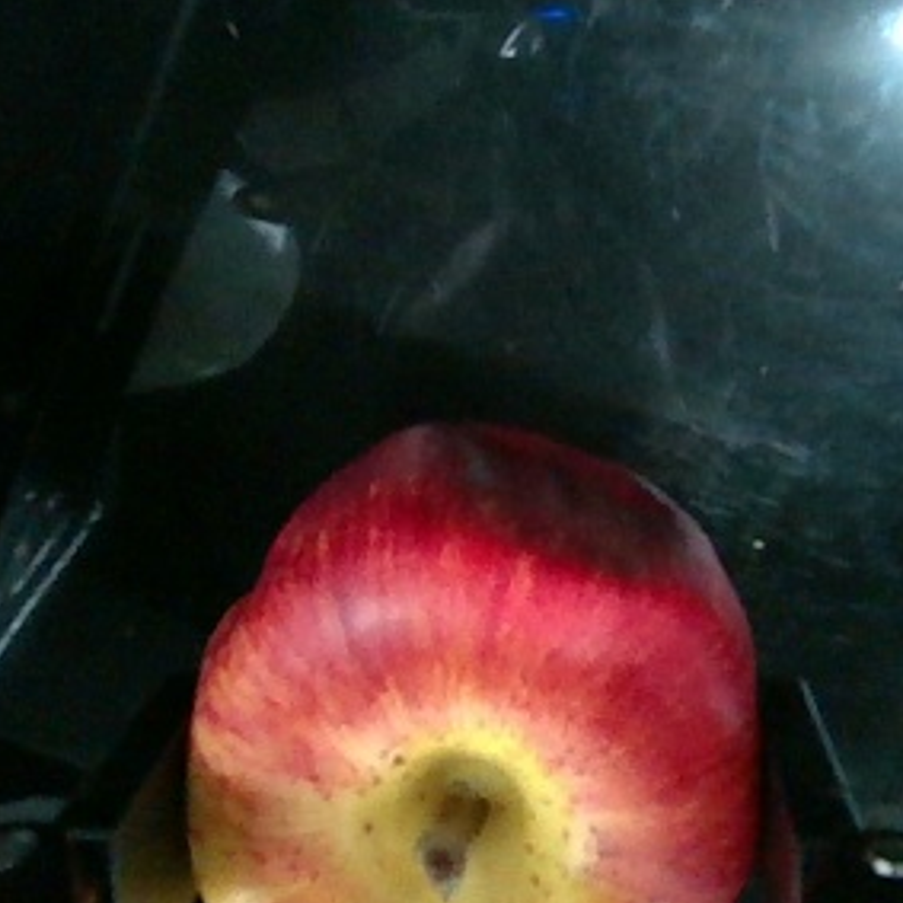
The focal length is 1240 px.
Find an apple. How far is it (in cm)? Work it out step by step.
Position in the image: (473, 754)
Edges: (193, 740), (757, 740)
Size in pixels = 757 - 193 = 564 px
Physical size ≈ 6.1 cm
Distance from the camera = focal length * physical size / size in pixels = 1240 * 6.1 / 564 = 13.4 cm
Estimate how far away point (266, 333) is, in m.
0.211
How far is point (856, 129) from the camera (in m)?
0.199
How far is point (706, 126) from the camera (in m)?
0.200
